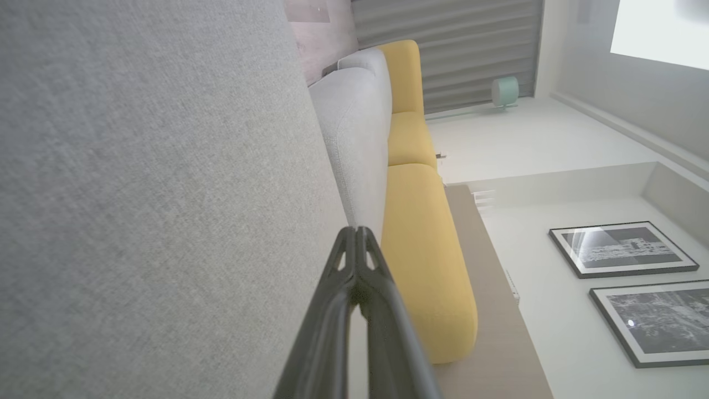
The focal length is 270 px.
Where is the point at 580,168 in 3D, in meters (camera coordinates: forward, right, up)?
(1.965, 1.692, 0.320)

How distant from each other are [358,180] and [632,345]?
1499 mm

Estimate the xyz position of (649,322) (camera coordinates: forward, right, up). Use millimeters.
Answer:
(1218, 1426, -538)

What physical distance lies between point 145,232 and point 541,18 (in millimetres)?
4280

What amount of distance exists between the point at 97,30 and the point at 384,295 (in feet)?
0.538

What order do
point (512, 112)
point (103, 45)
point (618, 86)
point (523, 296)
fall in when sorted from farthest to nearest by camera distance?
point (512, 112), point (618, 86), point (523, 296), point (103, 45)

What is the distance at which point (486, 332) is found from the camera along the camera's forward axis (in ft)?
3.525

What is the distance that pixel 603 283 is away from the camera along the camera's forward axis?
145.8 centimetres

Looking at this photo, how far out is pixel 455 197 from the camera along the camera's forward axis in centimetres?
193.5

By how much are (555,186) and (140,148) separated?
2.545 metres

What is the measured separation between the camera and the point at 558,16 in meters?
2.920

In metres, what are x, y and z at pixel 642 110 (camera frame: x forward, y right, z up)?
(2.172, 2.469, 0.864)

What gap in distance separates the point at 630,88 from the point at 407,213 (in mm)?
2647

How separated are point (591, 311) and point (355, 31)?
3563 mm

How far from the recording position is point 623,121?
2.356 meters

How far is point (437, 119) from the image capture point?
11.204 ft

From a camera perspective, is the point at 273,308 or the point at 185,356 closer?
the point at 185,356

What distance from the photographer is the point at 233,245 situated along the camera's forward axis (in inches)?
7.21

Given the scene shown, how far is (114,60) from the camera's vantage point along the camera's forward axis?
0.389ft

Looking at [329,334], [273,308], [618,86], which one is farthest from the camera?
[618,86]

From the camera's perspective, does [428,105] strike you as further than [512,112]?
Yes

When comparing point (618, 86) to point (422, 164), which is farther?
point (618, 86)

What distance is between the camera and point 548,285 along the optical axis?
5.066 ft
